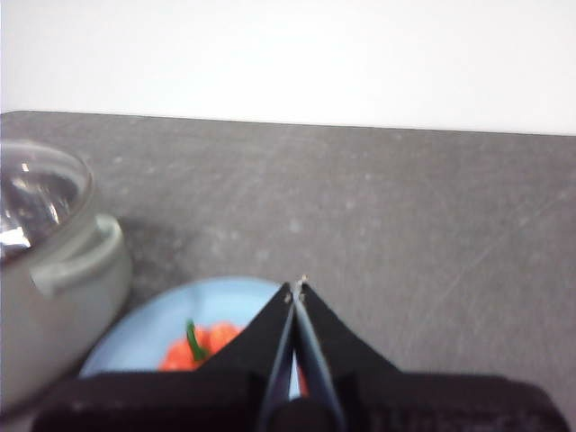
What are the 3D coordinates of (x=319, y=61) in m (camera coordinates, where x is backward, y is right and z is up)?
(-0.723, 0.042, 0.273)

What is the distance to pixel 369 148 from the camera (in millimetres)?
681

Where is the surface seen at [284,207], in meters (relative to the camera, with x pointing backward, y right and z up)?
(-0.548, -0.014, 0.010)

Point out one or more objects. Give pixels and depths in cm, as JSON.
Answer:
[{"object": "pumpkin", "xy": [193, 351], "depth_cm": 28.6}, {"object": "steamer", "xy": [46, 270], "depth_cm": 28.0}, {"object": "plate", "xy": [163, 323], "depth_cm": 37.8}]

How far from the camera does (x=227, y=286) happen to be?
15.68 inches

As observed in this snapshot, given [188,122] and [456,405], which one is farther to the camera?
[188,122]

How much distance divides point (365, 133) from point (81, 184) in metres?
0.51

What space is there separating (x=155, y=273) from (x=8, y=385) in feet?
0.60

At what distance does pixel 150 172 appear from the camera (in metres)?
0.65

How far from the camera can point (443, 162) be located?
24.61 inches

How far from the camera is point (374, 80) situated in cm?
71.9

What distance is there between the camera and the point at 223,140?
73.6 cm

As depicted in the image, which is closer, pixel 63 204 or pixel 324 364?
pixel 324 364

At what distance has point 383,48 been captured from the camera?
683 mm

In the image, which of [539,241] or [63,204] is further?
[539,241]

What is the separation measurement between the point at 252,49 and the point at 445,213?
45.9cm

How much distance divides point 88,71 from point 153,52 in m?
0.17

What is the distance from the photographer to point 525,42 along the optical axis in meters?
0.63
